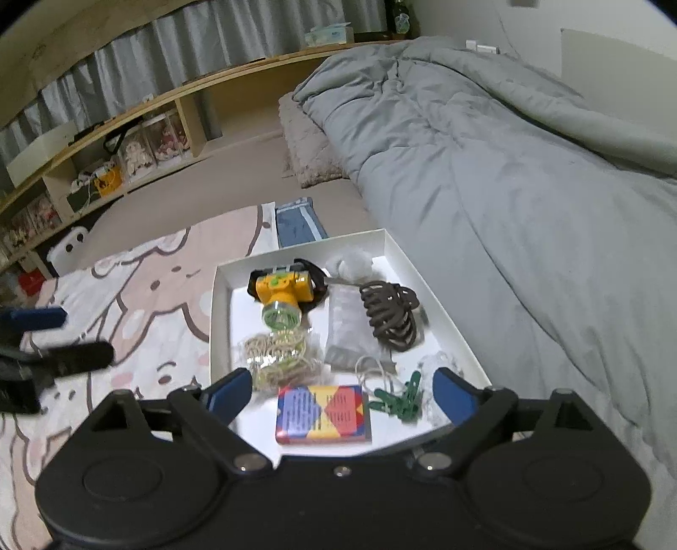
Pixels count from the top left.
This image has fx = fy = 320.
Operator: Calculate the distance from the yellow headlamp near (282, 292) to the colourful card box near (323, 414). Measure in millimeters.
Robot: 165 mm
